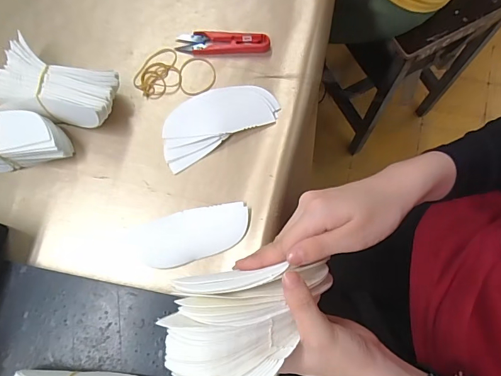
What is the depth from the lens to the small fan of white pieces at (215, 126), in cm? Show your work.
Edges: (164, 157), (276, 98)
Physical span across the view ≈ 15.2 cm
Span in pixels = sqrt((276 - 164)^2 + (157 - 98)^2) = 127 px
Focal length ≈ 390 px
Depth = focal length * physical span / span in pixels = 390 * 15.2 / 127 = 46.7 cm
